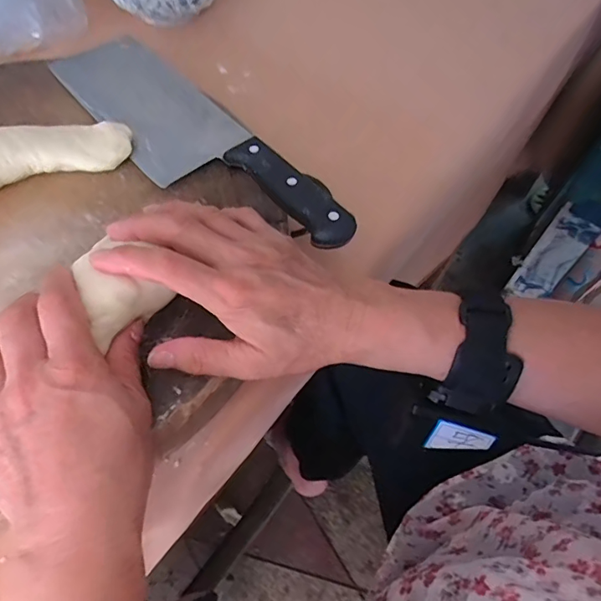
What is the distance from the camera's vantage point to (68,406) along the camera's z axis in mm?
215

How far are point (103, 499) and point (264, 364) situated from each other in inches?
3.96

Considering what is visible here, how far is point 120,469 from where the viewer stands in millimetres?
213

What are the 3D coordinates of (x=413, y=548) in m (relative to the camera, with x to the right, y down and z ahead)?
(0.093, 0.205, 0.402)

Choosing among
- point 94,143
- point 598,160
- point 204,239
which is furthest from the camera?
point 598,160

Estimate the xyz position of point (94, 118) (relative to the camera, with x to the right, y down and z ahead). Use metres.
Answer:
(-0.159, -0.141, 0.376)

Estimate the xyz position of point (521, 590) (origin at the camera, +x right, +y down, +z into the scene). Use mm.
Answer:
(115, 151, 254)

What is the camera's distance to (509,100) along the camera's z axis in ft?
3.854

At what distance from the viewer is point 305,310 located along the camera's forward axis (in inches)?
10.72

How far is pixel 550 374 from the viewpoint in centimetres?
26.5

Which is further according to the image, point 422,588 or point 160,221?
point 422,588

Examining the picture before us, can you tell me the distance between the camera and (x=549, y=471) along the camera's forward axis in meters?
0.396

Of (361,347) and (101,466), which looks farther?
(361,347)

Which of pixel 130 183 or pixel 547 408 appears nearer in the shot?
pixel 547 408

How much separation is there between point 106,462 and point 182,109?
0.276 meters

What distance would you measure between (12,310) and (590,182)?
0.892 meters

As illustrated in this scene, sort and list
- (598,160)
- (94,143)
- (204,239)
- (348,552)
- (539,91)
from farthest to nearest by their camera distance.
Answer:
(539,91), (348,552), (598,160), (94,143), (204,239)

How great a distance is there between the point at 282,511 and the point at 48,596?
2.646 feet

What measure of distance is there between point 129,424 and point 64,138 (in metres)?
0.226

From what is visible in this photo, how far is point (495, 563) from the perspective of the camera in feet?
0.919

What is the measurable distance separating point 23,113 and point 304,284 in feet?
0.912

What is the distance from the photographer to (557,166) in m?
0.865

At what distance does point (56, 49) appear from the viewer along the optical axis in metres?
0.498
